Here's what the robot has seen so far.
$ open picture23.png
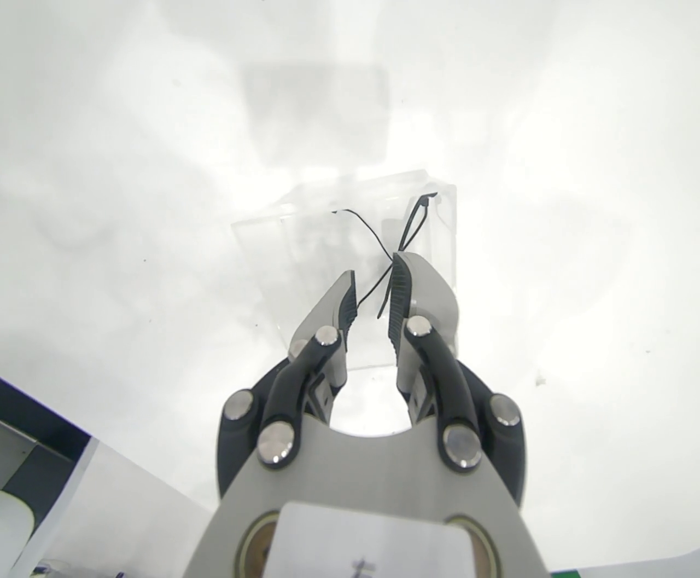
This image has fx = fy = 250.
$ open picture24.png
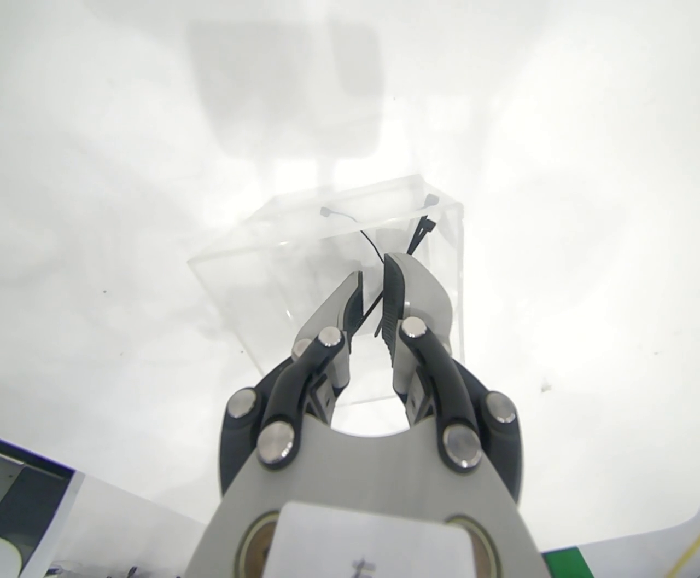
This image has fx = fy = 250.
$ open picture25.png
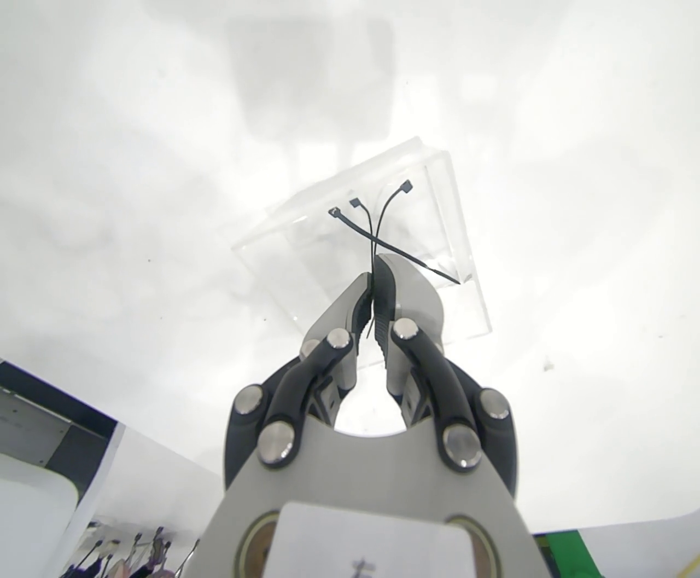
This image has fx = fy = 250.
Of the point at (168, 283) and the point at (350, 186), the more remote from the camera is the point at (168, 283).
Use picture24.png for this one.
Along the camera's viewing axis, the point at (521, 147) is 10.9cm out.
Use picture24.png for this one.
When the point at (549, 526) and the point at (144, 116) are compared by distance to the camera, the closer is the point at (144, 116).
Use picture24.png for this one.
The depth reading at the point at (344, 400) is 18.9cm.
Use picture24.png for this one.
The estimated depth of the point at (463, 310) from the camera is 15.2cm.
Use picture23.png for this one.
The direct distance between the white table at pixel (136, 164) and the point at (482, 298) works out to 21.5cm.
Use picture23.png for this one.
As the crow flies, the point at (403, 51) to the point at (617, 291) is 19.6cm.
